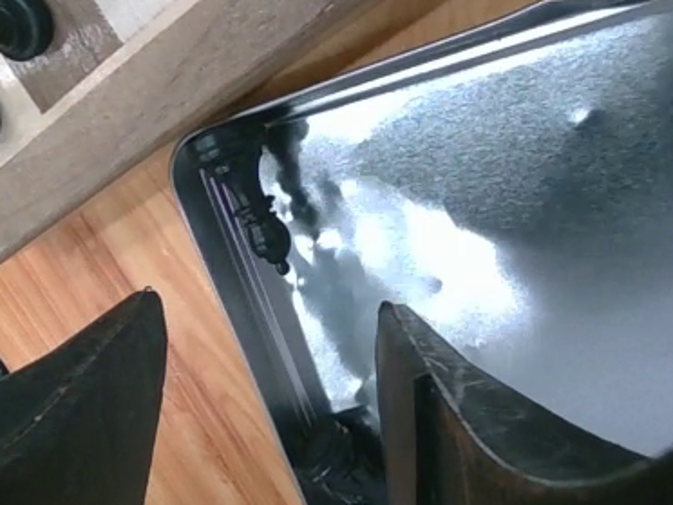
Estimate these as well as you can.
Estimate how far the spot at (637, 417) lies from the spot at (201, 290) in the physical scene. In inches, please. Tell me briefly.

Estimated: 4.5 inches.

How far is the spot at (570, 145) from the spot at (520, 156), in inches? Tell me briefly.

About 0.4 inches.

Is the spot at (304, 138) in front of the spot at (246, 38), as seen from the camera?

no

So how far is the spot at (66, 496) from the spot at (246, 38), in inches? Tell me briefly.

About 3.7 inches apart.

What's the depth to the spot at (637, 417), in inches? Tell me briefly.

Somewhere near 7.2 inches.

